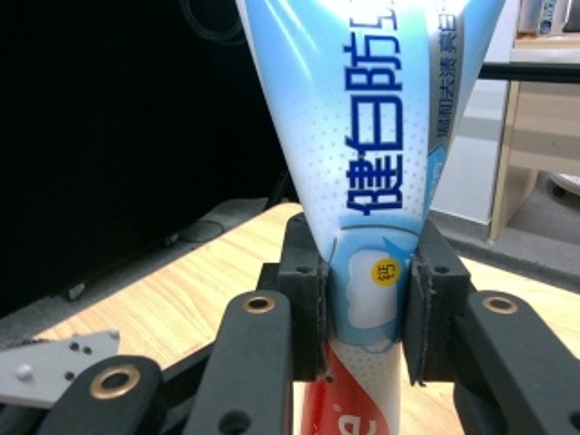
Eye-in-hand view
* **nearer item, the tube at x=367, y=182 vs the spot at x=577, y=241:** The tube at x=367, y=182
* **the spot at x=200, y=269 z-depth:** 1.7 ft
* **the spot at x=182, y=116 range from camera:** 4.8 ft
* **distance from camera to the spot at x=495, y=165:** 4.5 ft
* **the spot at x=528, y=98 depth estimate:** 4.0 ft
